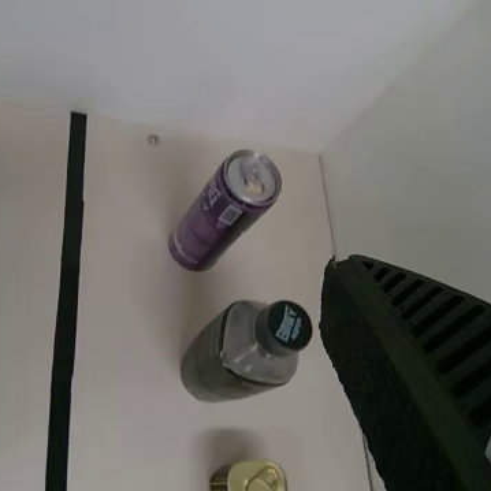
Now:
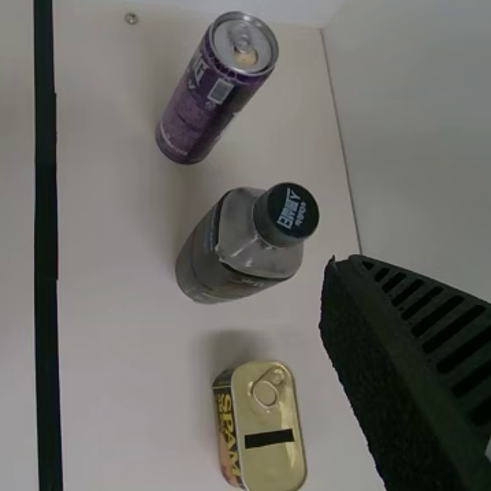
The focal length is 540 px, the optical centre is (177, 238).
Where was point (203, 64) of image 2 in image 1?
[217, 192]
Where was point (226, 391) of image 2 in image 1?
[222, 488]
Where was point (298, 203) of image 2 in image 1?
[295, 318]
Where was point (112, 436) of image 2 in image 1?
out of view
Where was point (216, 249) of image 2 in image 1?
[221, 354]
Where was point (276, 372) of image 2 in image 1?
[270, 472]
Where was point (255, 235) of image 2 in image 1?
[255, 344]
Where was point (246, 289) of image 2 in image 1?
[245, 391]
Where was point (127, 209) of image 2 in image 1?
[140, 310]
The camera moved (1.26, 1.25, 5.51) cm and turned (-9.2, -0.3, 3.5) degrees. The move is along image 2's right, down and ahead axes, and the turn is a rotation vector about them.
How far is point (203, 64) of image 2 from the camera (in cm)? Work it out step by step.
In image 1: (217, 192)
Lens distortion: small
Corrected for the turn = (217, 192) rotated by (9.2, 0.3, -3.5) degrees = (215, 100)
Disparity in y = 100 - 64 = 36 px
Pixels from centre = 100 - 238 = -138 px
Depth = (focal length · move down - pixels from centre · move ahead) / disparity = (540 · 1.25 - (-138) · 5.51) / 36 = (675 - (-760.38)) / 36 = 1435.38 / 36 = 39.9 cm
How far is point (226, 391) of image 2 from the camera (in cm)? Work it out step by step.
In image 1: (222, 488)
Lens distortion: small
Corrected for the turn = (222, 488) rotated by (9.2, 0.3, -3.5) degrees = (234, 386)
Disparity in x = 234 - 226 = 8 px, too small to triangulate
Depth by eye ≈ 43.2 cm
